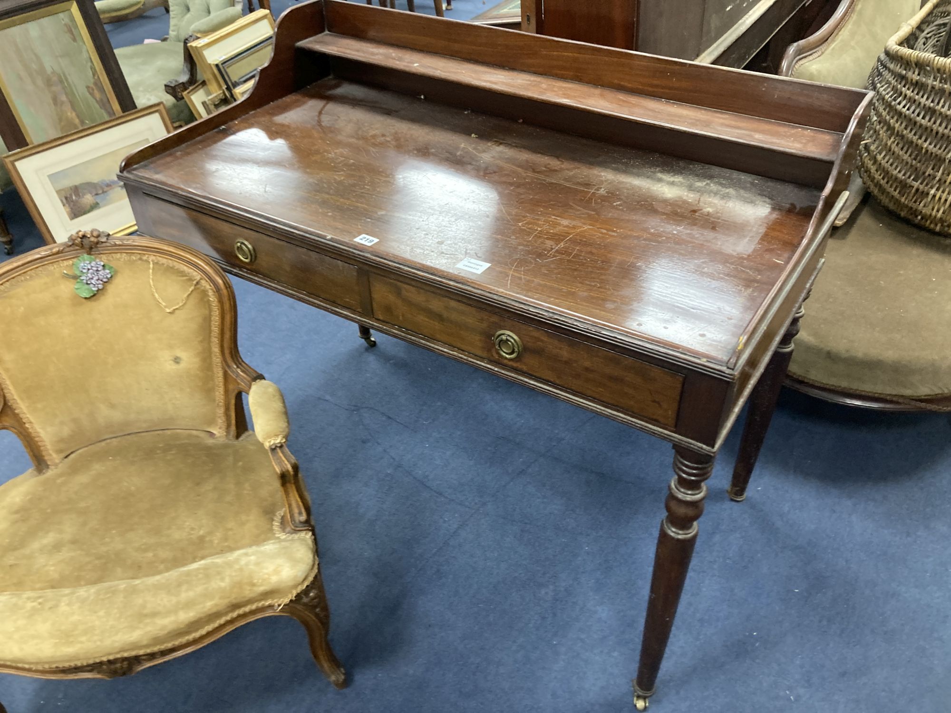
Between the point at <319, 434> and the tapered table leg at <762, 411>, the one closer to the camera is the tapered table leg at <762, 411>.
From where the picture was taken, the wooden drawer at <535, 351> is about 1.68 metres away.
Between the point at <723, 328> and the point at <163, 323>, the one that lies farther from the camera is the point at <163, 323>.
